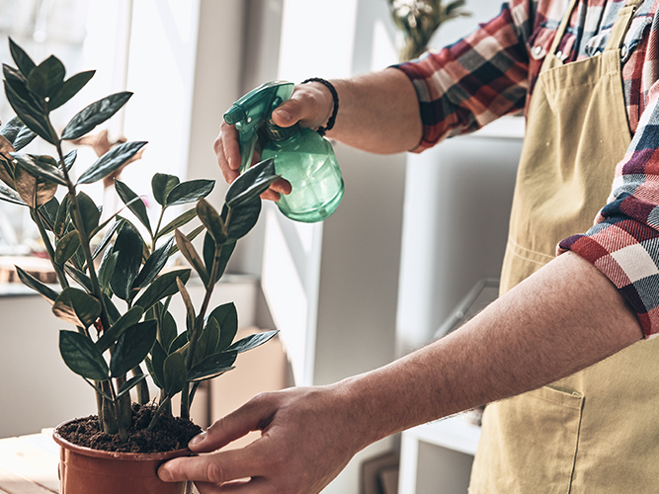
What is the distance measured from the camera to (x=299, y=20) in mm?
2395

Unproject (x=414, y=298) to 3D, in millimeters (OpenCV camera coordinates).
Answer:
(249, 153, 2198)

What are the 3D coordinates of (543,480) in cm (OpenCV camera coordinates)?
(29, 32, 103)

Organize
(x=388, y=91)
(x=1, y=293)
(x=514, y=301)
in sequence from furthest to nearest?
(x=1, y=293) > (x=388, y=91) > (x=514, y=301)

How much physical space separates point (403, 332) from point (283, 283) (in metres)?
0.49

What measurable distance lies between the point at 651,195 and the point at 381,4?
1860 mm

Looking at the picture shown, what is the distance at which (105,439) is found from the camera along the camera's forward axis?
1.85 ft

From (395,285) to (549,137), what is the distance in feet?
4.92

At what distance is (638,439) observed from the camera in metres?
0.97

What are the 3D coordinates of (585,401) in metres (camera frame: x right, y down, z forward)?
(0.34, 0.21, 1.02)

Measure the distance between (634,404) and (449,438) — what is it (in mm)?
802

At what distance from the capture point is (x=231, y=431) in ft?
1.86

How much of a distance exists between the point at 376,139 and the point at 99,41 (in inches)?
61.7

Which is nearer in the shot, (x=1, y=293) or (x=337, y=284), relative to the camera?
(x=1, y=293)

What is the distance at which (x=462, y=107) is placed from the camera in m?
1.19

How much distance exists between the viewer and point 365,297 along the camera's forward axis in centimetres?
242

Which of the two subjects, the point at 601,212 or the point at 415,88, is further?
the point at 415,88

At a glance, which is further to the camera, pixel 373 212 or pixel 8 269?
pixel 373 212

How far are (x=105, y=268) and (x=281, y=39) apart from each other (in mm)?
2030

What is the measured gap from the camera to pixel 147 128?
2.47 metres

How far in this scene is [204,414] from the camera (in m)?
2.15

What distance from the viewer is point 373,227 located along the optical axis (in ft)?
7.94

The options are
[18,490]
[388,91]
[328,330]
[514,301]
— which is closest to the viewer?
[514,301]
